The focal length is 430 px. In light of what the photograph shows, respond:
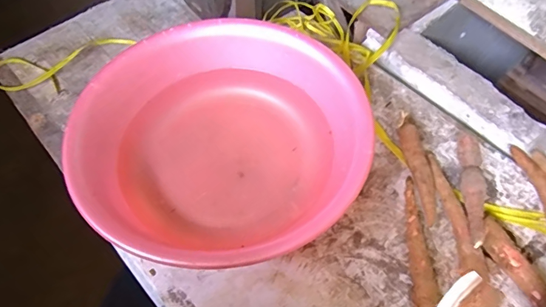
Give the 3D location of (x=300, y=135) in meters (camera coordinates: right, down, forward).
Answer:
(0.043, -0.028, 0.681)

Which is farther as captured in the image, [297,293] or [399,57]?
[399,57]

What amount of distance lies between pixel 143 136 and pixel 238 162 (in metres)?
0.154

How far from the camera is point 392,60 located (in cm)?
82.5

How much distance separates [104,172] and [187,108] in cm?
17.5

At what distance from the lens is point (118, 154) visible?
63.9 cm

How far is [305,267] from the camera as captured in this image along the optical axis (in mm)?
592

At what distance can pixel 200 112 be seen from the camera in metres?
0.711

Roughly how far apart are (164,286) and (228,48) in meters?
0.390

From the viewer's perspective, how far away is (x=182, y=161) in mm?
667

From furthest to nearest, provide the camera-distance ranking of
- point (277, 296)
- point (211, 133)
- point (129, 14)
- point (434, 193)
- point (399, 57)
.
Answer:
point (129, 14) > point (399, 57) > point (211, 133) > point (434, 193) > point (277, 296)

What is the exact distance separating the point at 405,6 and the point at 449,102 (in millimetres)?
219

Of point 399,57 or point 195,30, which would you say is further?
point 399,57

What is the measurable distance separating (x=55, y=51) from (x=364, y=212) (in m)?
0.676

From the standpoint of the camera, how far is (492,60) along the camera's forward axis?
1.287 meters

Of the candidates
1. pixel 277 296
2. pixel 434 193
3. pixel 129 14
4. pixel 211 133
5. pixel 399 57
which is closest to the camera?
pixel 277 296

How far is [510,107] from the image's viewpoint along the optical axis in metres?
0.731

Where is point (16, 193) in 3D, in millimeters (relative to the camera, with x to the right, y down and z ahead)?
(-893, 140, 1481)

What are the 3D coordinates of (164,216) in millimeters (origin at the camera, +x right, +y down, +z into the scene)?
(-157, 92, 616)

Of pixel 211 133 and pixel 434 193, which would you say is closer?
pixel 434 193

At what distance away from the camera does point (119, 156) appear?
2.097 feet

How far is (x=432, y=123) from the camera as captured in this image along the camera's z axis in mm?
726

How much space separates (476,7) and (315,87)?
39.9 cm
